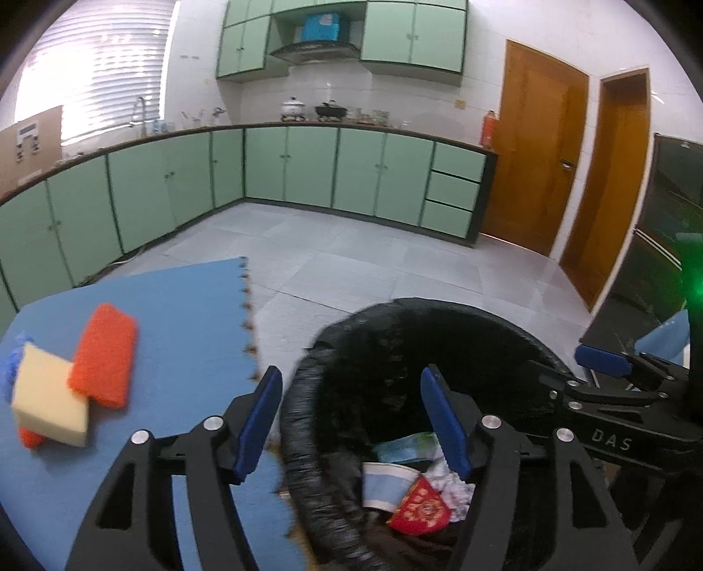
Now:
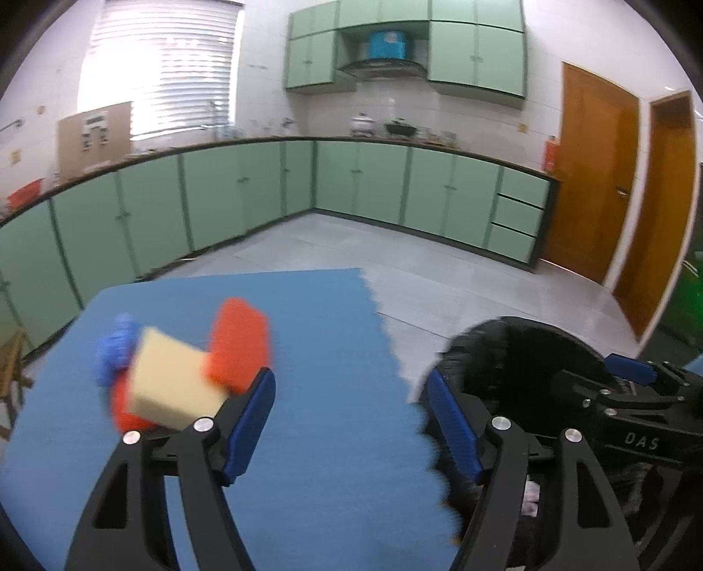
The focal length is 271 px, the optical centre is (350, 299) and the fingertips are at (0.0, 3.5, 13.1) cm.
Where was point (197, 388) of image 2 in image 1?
[67, 399]
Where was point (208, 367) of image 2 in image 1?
[71, 379]
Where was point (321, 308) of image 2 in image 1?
[191, 305]
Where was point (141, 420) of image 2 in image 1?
[35, 435]
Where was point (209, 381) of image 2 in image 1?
[74, 392]
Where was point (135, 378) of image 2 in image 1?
[15, 395]
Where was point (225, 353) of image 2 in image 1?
[86, 363]
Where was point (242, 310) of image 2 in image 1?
[109, 316]
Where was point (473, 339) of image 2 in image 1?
[346, 331]
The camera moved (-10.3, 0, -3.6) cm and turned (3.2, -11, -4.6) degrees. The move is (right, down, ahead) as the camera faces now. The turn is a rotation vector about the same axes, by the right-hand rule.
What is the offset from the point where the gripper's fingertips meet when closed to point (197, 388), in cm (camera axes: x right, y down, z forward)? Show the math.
In image 1: (67, 399)
Lens distortion: too large to triangulate
Depth ≈ 19.6 cm
Right of the camera ≈ -13.1 cm
Down from the camera ≈ 7.6 cm
From the fingertips = (right, down, depth) - fingertips = (-13.1, 7.6, 19.6) - (0.0, 3.5, 13.1) = (-13.1, 4.1, 6.5) cm
Would the fingertips close on that exact spot? no
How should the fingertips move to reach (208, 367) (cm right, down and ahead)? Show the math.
In image 1: (71, 379)
Lens distortion: too large to triangulate
Depth ≈ 22.0 cm
Right of the camera ≈ -13.2 cm
Down from the camera ≈ 6.4 cm
From the fingertips = (right, down, depth) - fingertips = (-13.2, 6.4, 22.0) - (0.0, 3.5, 13.1) = (-13.2, 2.9, 8.9) cm
Would the fingertips close on that exact spot? no
